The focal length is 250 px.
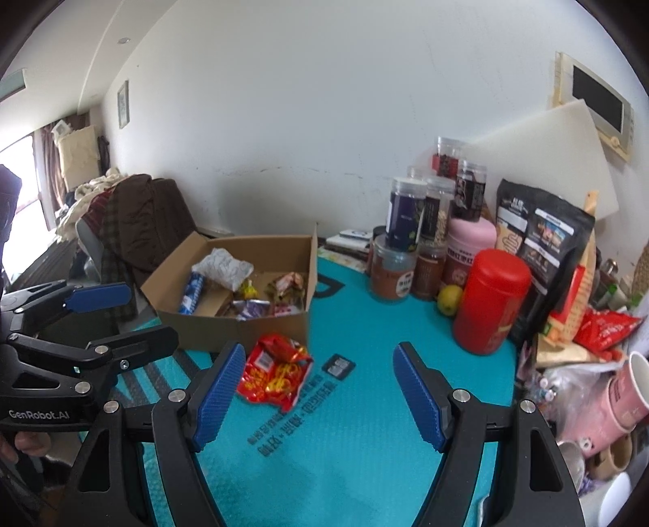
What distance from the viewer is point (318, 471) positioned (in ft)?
0.688

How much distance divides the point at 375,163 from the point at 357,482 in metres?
0.604

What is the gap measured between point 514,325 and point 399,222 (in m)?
0.268

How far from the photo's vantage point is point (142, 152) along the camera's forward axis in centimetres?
118.3

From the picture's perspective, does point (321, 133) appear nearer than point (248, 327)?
No

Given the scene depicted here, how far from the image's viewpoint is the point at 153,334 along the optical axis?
10.3 centimetres

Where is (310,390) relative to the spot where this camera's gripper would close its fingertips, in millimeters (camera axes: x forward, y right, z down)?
(174, -15, 112)

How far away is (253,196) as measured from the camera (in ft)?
2.681

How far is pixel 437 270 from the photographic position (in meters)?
0.420

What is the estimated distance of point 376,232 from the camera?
0.487 metres

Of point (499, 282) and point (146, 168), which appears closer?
point (499, 282)

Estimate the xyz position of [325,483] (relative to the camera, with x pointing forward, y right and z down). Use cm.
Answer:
(19.6, 0.6, 21.9)

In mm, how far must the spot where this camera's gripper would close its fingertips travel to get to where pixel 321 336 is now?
264

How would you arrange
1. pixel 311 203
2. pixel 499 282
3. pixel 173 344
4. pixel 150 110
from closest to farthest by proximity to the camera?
pixel 173 344 → pixel 499 282 → pixel 311 203 → pixel 150 110

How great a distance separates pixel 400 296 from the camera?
438mm

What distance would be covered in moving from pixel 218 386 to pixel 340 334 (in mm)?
322

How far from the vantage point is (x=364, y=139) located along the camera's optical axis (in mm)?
526

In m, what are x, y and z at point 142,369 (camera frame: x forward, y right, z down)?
(0.308, -0.287, 0.149)

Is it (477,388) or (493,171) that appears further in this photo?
(493,171)

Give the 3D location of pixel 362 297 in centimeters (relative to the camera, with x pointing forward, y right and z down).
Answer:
(47.1, 8.0, 4.0)

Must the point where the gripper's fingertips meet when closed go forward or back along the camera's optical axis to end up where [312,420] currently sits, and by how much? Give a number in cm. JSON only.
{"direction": "forward", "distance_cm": 13.6}

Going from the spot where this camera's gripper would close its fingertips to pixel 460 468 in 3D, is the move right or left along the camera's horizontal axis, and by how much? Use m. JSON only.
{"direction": "right", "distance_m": 0.034}

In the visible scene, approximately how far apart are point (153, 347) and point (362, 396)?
26.4 centimetres

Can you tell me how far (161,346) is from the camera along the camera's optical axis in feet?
0.354

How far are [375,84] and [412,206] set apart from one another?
0.347 meters

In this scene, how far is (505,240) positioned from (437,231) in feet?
0.435

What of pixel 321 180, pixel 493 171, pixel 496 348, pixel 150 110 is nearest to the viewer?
pixel 496 348
